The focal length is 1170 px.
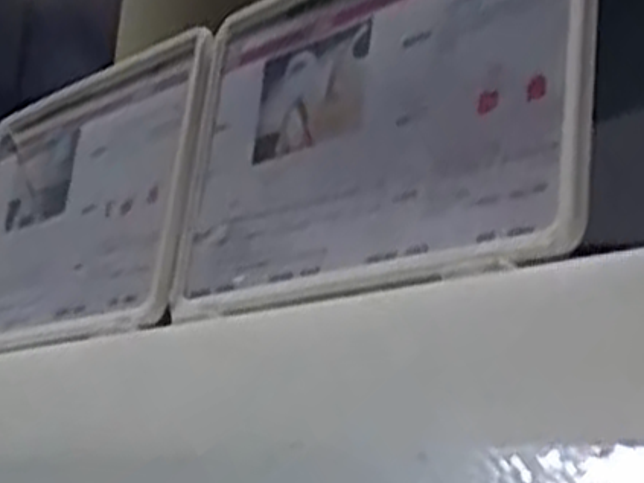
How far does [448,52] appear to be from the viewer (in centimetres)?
63.8

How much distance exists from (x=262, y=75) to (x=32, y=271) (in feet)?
0.95

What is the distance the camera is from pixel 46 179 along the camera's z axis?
0.94 m

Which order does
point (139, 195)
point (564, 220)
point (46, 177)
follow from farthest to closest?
point (46, 177), point (139, 195), point (564, 220)

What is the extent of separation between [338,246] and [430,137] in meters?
0.08

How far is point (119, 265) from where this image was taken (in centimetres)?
80.5

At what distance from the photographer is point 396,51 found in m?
0.68

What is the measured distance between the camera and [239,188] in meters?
0.76

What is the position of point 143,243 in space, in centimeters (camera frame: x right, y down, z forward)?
(-12.1, 0.1, 79.0)

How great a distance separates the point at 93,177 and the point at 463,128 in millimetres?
374

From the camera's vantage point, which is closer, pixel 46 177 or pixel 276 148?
pixel 276 148

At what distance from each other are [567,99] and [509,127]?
0.04 meters

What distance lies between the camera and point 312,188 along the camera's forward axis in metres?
0.69

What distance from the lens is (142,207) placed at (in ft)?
2.73

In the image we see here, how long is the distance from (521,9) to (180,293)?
298 mm

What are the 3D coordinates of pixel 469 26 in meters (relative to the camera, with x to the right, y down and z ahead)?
(0.078, -0.114, 0.634)

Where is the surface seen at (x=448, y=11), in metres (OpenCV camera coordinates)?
(0.069, -0.126, 0.653)

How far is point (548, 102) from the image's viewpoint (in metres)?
0.58

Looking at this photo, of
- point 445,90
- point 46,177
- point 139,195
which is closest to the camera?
point 445,90

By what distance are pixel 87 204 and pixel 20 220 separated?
10.8 centimetres

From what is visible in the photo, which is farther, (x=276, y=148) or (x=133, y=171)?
(x=133, y=171)

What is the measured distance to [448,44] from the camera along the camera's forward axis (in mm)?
641

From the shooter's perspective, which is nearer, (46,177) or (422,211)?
(422,211)
